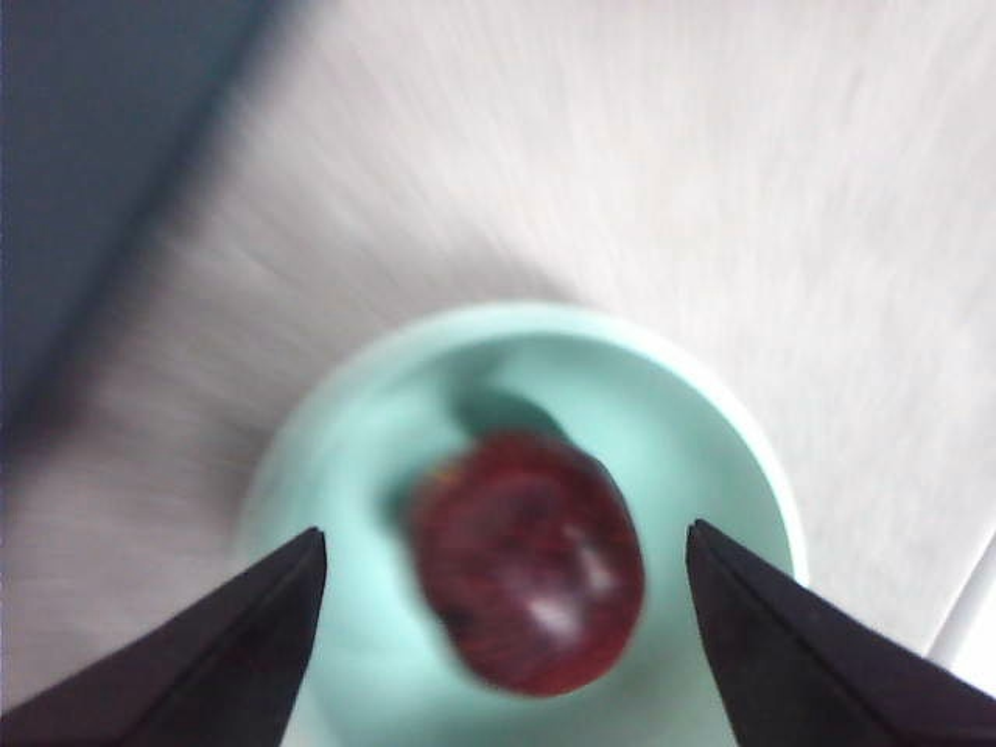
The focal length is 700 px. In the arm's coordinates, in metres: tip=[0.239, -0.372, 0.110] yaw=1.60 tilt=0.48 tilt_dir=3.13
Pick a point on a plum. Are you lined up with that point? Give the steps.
Plum: at (528, 562)
Going straight down, the gripper lands at: (511, 529)
Gap right in the image ≈ 0.003 m
Gap up in the image ≈ -0.007 m
Image right, in the arm's axes = (cos(yaw), sin(yaw)) = (cos(1.60), sin(1.60)) = (-0.029, 1.000)
Image up, in the arm's axes = (-sin(yaw), cos(yaw)) = (-1.000, -0.029)
Move = gap right * image right + gap up * image up = 0.003 * (-0.029, 1.000) + (-0.007) * (-1.000, -0.029) = (0.007, 0.003) m
Target = tip + move = (0.239, -0.372) + (0.007, 0.003) = (0.246, -0.369) m
Distance to move = sqrt(0.007^2 + 0.003^2) = 0.008 m
Lined up (within 0.02 m)? 0.008 < 0.02, so yes
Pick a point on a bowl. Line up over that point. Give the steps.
Bowl: at (708, 422)
Going straight down, the gripper lands at: (511, 529)
Gap right in the image ≈ 0.045 m
Gap up in the image ≈ 0.023 m
Image right, in the arm's axes = (cos(yaw), sin(yaw)) = (cos(1.60), sin(1.60)) = (-0.029, 1.000)
Image up, in the arm's axes = (-sin(yaw), cos(yaw)) = (-1.000, -0.029)
Move = gap right * image right + gap up * image up = 0.045 * (-0.029, 1.000) + 0.023 * (-1.000, -0.029) = (-0.024, 0.044) m
Target = tip + move = (0.239, -0.372) + (-0.024, 0.044) = (0.215, -0.328) m
Distance to move = sqrt((-0.024)^2 + 0.044^2) = 0.050 m
Lined up before moving (within 0.02 m)? 0.050 >= 0.02, so no
